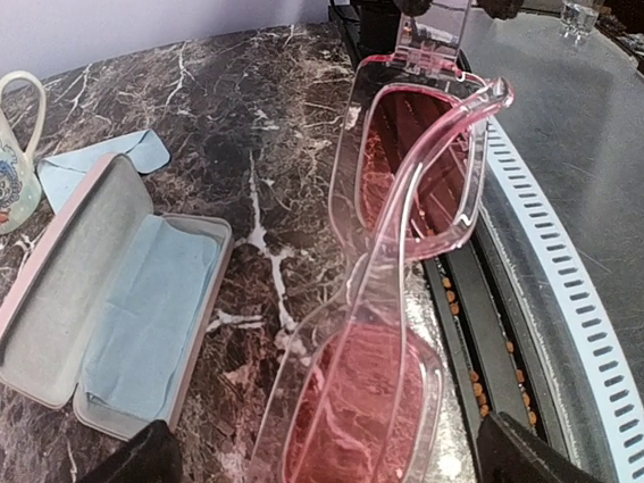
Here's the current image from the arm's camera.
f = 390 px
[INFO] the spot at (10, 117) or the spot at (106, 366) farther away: The spot at (10, 117)
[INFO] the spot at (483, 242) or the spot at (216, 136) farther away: The spot at (216, 136)
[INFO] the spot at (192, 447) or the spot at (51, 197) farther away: The spot at (51, 197)
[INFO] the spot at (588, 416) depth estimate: 18.3 cm
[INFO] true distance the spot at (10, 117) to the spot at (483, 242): 66.1 cm
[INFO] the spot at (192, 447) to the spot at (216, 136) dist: 27.8 cm
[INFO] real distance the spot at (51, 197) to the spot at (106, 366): 21.7 cm
